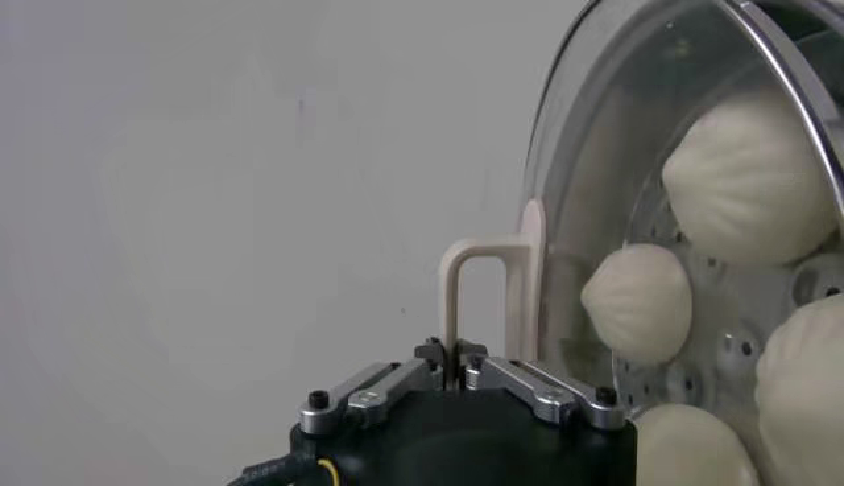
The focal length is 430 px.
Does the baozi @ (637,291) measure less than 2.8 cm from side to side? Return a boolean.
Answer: false
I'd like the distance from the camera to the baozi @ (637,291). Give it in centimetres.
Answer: 25.8 cm, roughly.
